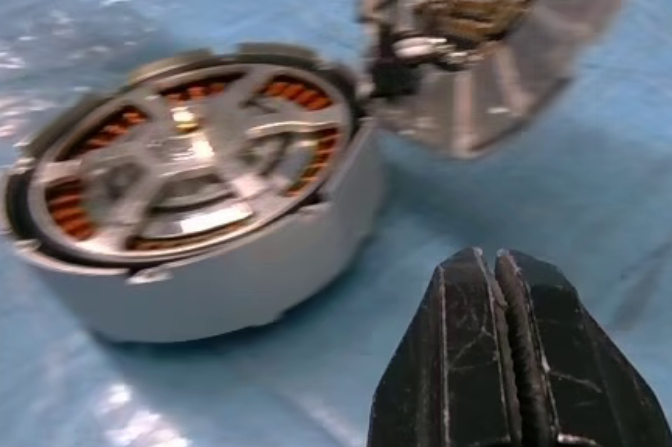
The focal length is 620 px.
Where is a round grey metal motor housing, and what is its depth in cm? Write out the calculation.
Pixel: (196, 199)
Edge pixels: (7, 238), (378, 154)
Size in pixels = √((378 - 7)² + (238 - 154)²) = 380 px
True size ≈ 8.4 cm
Distance from the camera = focal length · true size / size in pixels = 620 · 8.4 / 380 = 13.7 cm
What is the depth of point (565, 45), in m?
0.11
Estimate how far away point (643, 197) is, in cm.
16.8
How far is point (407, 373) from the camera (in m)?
0.07
